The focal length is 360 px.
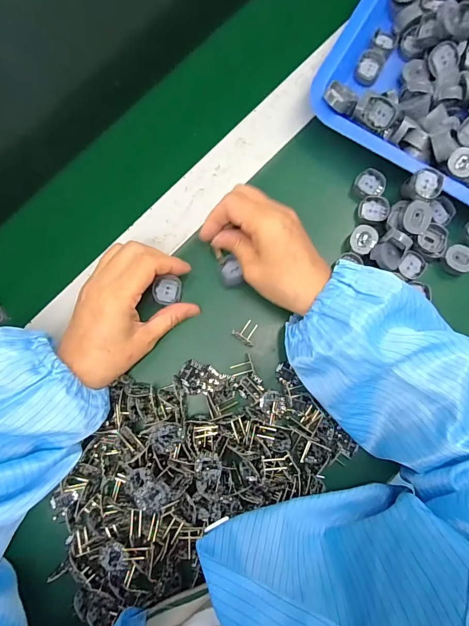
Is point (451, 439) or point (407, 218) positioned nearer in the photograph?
point (451, 439)

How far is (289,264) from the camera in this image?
0.936 feet

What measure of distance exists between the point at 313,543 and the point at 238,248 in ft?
0.821

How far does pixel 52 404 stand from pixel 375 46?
445 mm

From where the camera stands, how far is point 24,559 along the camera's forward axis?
30.9 centimetres

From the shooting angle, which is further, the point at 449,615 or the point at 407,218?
the point at 407,218

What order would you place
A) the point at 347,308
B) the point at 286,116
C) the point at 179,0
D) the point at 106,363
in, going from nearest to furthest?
the point at 347,308
the point at 106,363
the point at 286,116
the point at 179,0

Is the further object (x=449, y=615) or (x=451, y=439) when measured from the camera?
(x=451, y=439)

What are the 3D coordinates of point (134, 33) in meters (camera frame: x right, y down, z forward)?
(-0.193, -0.540, 0.748)

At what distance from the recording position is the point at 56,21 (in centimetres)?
63.2

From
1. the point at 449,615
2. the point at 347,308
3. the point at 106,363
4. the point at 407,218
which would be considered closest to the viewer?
the point at 449,615

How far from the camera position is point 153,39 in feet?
2.551

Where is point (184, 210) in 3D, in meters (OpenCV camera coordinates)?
(-0.049, -0.100, 0.368)

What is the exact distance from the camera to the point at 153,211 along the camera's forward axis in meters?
0.365

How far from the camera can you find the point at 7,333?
11.25 inches

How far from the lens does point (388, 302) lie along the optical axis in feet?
0.887

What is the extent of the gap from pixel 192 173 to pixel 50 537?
1.190 ft

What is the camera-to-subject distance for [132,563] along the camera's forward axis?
0.975 feet

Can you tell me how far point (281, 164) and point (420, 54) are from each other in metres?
0.171

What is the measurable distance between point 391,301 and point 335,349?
58mm

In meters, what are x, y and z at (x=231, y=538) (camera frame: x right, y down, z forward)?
(-0.002, 0.162, 0.253)

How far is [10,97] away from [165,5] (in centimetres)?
35.1

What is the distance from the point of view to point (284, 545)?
0.262 meters
